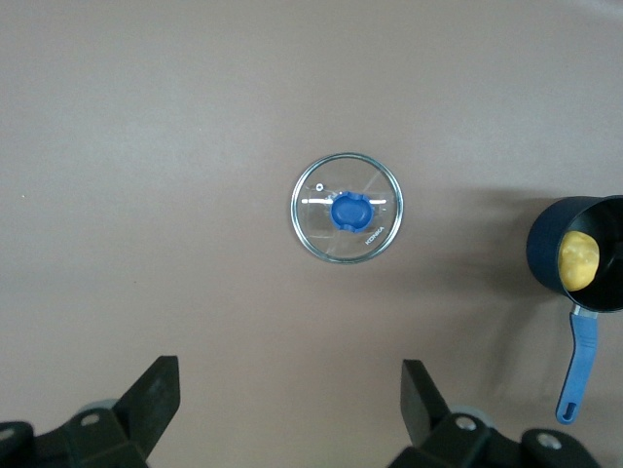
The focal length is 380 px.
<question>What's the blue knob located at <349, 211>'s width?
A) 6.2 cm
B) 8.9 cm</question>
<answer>A</answer>
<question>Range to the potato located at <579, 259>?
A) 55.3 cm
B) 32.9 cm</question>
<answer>A</answer>
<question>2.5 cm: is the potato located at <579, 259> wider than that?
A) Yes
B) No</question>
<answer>A</answer>
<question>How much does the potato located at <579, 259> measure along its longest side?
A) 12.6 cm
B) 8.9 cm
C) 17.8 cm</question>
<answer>B</answer>
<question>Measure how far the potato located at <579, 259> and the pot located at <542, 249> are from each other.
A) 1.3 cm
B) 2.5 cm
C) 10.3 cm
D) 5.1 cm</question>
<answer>D</answer>
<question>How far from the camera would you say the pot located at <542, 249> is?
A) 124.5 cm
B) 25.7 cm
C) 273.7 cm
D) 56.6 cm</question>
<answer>D</answer>
